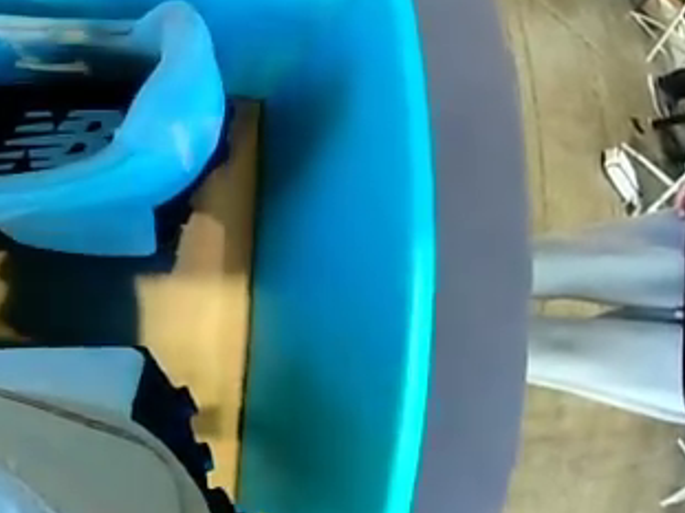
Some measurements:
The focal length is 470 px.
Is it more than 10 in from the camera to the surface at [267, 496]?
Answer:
no
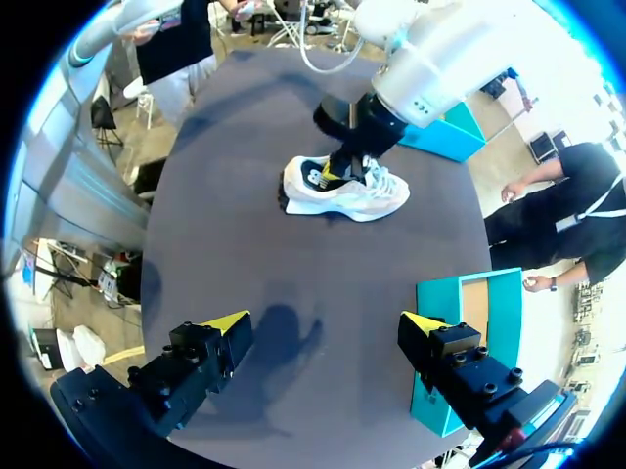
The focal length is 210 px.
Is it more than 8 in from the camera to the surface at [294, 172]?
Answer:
yes
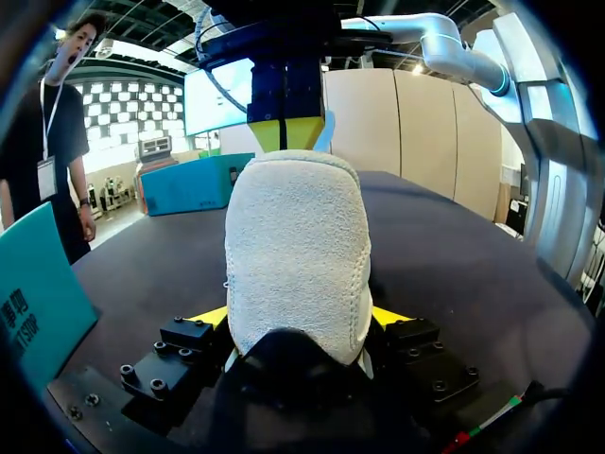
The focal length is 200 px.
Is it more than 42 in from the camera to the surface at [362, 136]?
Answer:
yes
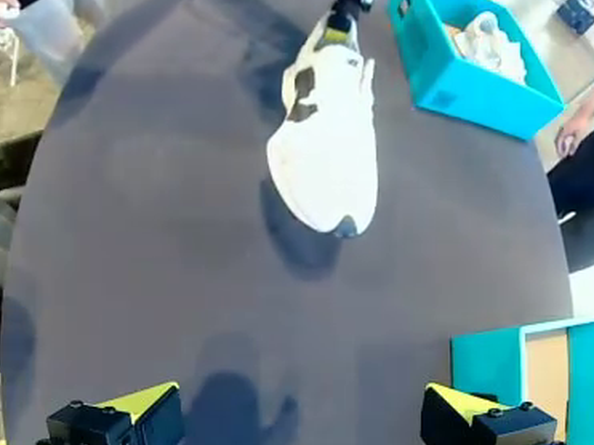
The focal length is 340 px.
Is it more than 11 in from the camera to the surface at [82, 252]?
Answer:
yes
